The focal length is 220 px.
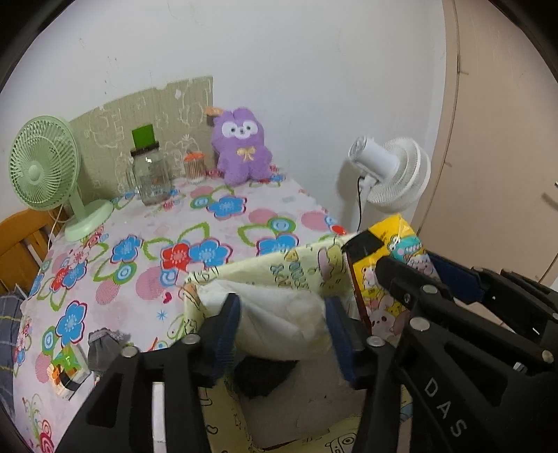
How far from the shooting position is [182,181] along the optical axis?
1.738 ft

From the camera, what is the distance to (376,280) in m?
0.121

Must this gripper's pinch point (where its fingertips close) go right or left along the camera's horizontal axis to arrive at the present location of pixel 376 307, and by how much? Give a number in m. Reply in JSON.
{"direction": "right", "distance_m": 0.058}

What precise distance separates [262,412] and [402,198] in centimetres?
64.5

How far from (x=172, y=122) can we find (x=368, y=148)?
56.4cm

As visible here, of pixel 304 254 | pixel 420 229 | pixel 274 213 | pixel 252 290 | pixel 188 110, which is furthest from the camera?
pixel 420 229

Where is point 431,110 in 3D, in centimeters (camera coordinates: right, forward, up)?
(75.2, 71.5, 66.8)

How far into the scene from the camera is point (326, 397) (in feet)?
0.526

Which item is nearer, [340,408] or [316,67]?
[340,408]

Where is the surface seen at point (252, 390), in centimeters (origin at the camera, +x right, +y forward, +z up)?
(-2.6, 16.2, -13.3)

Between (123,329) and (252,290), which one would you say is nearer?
(252,290)

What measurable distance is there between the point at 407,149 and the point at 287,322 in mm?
700

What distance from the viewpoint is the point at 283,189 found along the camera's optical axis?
18.87 inches

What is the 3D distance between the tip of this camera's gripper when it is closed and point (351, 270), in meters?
0.050

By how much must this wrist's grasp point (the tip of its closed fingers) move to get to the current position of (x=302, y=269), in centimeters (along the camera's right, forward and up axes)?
(1.9, 5.9, 1.2)

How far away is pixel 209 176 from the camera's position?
54.8 cm

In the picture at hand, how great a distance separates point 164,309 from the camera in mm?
239

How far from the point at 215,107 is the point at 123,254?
1.445ft

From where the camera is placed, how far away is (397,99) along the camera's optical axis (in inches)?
25.06

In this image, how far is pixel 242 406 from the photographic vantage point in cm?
15.3

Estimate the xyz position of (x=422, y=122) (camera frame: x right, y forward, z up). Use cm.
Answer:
(68.4, 74.8, 59.0)

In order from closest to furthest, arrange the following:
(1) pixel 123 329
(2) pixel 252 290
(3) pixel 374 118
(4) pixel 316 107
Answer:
(2) pixel 252 290 → (1) pixel 123 329 → (4) pixel 316 107 → (3) pixel 374 118

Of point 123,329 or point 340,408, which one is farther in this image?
point 123,329

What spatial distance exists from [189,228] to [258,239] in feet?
0.445

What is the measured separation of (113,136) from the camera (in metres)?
0.398

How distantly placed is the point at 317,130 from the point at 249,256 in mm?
539

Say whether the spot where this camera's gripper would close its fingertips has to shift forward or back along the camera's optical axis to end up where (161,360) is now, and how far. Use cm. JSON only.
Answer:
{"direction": "back", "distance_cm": 6.6}
